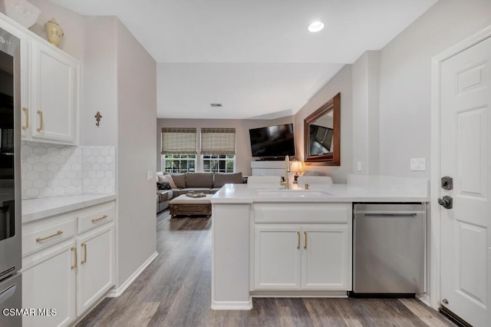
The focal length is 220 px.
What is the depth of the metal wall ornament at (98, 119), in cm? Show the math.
Edge pixels: (99, 111), (95, 124)
Actual span ≈ 12.5 cm
Span in the image = sqrt((99 - 95)^2 + (124 - 111)^2) = 14 px
Distance from the camera = focal length * actual span / span in the image = 220 * 12.5 / 14 = 196.4 cm
